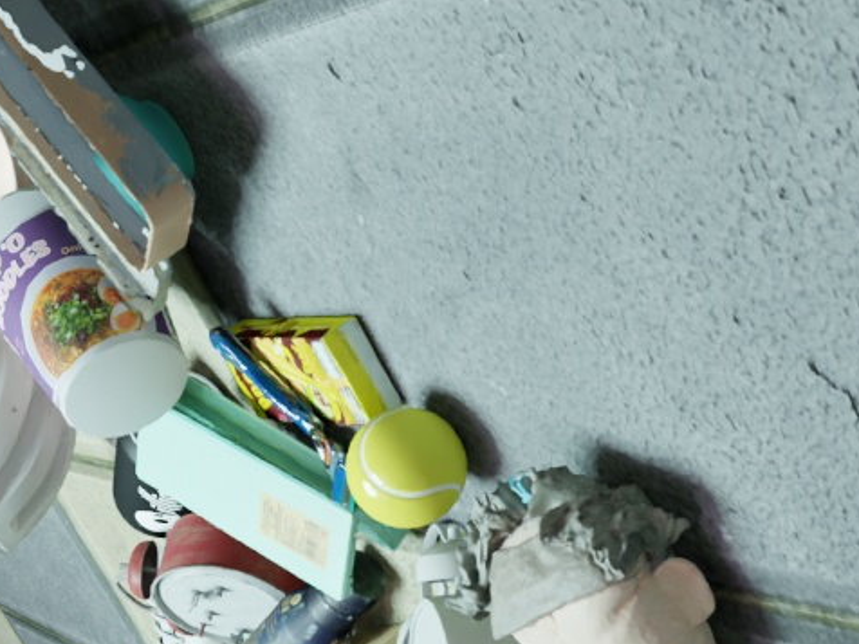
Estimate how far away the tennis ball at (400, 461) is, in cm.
89.3
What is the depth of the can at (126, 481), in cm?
119.2
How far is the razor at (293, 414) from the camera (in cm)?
97.0
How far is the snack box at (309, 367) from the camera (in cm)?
98.1
